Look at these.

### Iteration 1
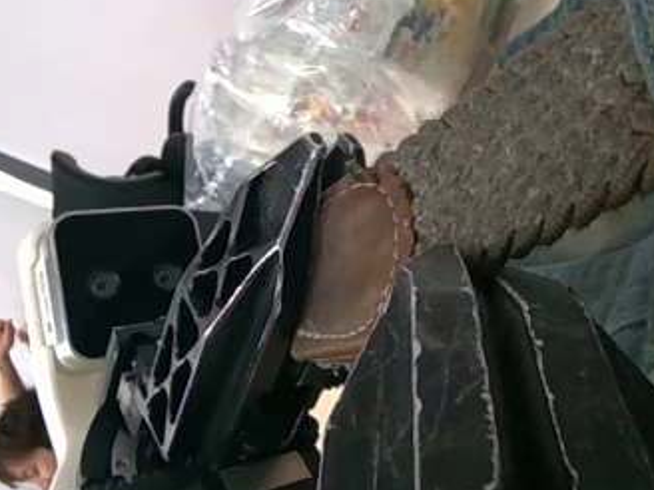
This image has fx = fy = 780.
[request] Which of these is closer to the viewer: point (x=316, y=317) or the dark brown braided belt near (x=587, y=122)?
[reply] the dark brown braided belt near (x=587, y=122)
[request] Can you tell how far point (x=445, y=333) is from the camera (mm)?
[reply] 73 millimeters
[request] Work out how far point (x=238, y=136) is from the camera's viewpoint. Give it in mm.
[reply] 647 millimeters

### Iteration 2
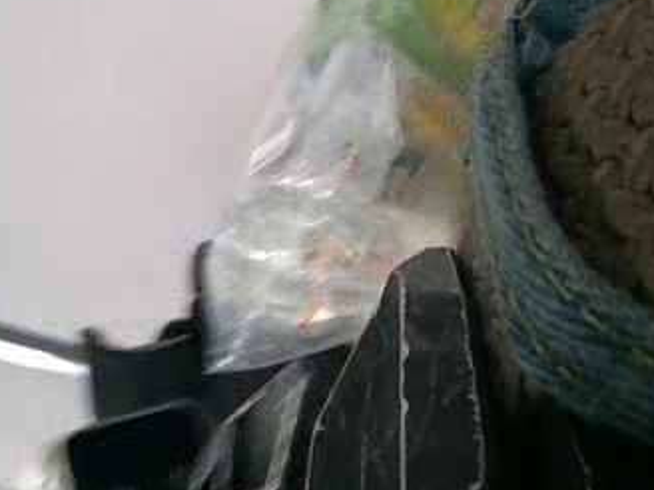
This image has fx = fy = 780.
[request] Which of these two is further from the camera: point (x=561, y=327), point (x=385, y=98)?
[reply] point (x=385, y=98)
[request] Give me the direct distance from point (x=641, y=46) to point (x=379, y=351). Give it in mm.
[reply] 35 millimeters
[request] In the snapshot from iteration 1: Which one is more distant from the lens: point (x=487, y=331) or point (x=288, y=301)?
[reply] point (x=288, y=301)
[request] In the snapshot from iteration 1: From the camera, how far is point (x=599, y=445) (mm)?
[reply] 62 millimeters
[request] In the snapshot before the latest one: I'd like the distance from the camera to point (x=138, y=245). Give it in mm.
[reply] 211 millimeters
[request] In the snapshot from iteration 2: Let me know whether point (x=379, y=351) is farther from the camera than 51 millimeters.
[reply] yes
